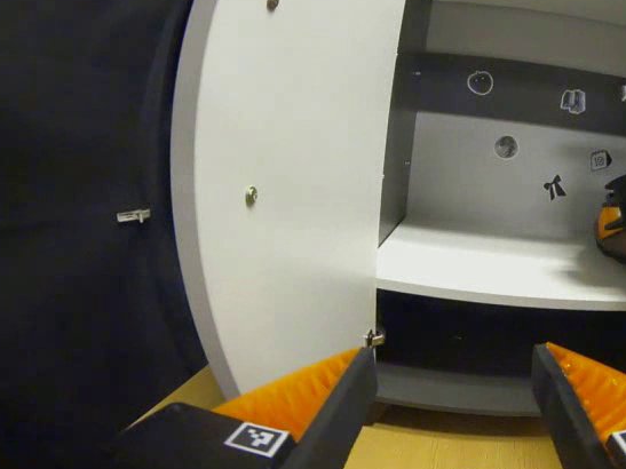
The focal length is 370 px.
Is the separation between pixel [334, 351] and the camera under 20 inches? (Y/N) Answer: Y.
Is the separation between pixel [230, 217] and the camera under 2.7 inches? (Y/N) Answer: N.
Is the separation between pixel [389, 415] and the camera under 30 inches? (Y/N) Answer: Y.
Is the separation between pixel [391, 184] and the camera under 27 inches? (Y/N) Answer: Y.
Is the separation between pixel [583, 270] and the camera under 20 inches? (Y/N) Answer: Y.
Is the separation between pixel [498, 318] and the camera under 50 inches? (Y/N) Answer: Y.
